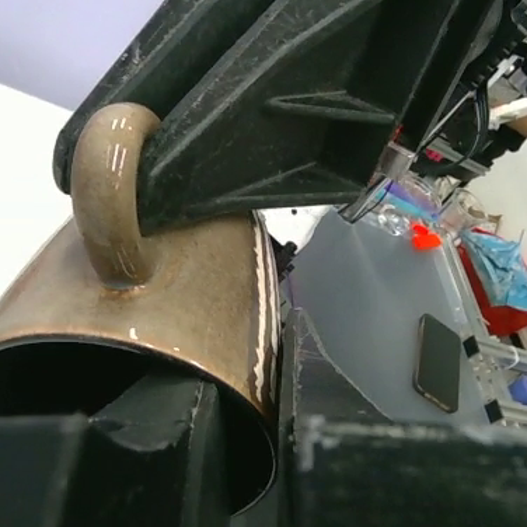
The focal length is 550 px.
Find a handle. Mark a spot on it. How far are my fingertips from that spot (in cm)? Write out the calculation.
Where the fingertips would meet: at (258, 316), depth ≈ 14.9 cm
Handle: at (112, 198), depth ≈ 9.2 cm
Ahead = object depth - fingertip depth = 9.2 - 14.9 = -5.7 cm
Right of the fingertips ≈ -2.2 cm
Down from the fingertips ≈ -2.6 cm
Total distance = sqrt(ahead^2 + right^2 + down^2) = sqrt((-5.7)^2 + (-2.2)^2 + (-2.6)^2) = 6.6 cm
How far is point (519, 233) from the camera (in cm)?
271.5
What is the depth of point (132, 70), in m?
0.106
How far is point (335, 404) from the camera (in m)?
0.081
